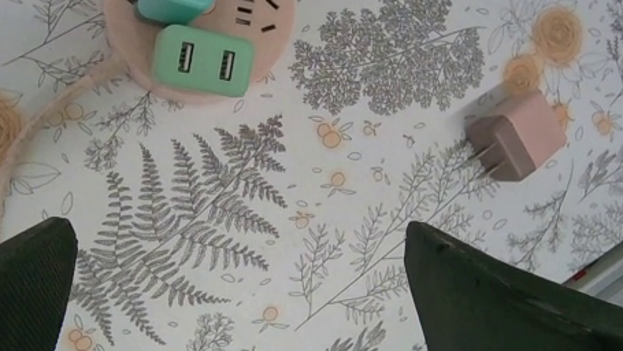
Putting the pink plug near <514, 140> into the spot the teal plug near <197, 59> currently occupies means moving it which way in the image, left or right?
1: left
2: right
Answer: 1: left
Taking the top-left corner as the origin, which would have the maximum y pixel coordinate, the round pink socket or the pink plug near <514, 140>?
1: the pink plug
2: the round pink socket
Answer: 1: the pink plug
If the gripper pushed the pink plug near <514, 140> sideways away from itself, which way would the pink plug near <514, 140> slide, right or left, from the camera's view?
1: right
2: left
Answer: 1: right
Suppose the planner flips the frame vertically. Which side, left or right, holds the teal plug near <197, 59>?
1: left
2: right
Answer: 1: left
